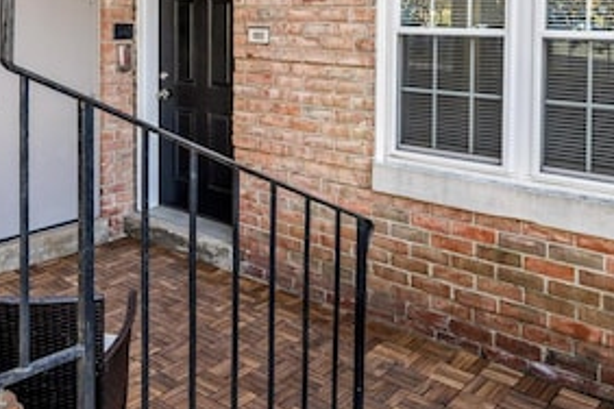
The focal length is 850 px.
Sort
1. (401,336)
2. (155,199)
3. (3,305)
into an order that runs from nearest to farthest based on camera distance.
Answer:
(3,305) < (401,336) < (155,199)

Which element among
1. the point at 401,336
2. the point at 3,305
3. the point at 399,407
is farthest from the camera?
the point at 401,336

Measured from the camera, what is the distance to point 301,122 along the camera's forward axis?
5.03m

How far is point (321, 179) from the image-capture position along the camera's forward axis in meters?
4.96

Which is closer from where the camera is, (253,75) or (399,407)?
(399,407)

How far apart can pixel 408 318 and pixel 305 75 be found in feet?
4.93

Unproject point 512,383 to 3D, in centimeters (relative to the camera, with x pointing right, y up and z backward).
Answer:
(95, -83, -408)

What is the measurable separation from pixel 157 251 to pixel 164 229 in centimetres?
16

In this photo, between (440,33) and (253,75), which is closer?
(440,33)

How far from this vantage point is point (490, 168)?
428 cm

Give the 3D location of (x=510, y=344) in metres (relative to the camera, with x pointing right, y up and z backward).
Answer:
(0.98, -0.68, -4.25)

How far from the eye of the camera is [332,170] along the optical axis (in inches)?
193

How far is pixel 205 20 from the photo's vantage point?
582cm

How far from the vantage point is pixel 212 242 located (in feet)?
18.7

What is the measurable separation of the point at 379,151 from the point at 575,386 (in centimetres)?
153

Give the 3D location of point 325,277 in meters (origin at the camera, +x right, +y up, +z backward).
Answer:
(0.10, -0.42, -4.98)

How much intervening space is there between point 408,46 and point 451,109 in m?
0.43

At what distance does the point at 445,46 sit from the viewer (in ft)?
14.5

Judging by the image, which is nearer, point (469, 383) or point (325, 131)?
point (469, 383)

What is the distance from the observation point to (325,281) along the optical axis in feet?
16.4

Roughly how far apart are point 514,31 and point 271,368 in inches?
86.1

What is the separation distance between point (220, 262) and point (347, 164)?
4.16ft

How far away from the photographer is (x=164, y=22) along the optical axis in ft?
20.0
